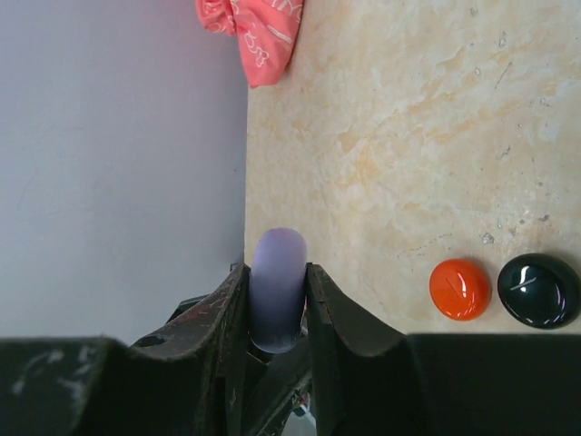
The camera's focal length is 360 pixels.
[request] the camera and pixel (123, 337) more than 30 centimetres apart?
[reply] yes
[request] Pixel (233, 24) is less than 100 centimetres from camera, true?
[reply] yes
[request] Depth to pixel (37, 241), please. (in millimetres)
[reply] around 624 millimetres
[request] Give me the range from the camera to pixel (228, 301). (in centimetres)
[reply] around 10.0 centimetres
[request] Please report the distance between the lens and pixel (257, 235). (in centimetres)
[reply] around 67.3 centimetres
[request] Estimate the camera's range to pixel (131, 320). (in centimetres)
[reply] around 72.8 centimetres
